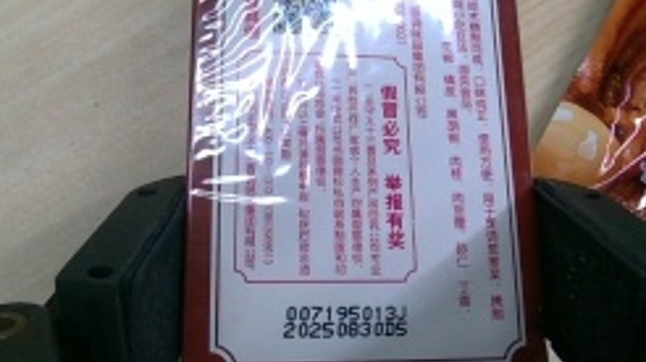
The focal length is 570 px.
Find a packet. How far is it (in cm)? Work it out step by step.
Position in the image: (361, 240)
Edges: (190, 152), (526, 152)
Apparent span = 526 - 190 = 336 px
True span ≈ 5.2 cm
Depth = focal length · true span / apparent span = 570 · 5.2 / 336 = 8.8 cm
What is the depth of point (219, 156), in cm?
8.6
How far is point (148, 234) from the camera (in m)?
0.075
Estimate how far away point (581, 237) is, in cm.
7.9
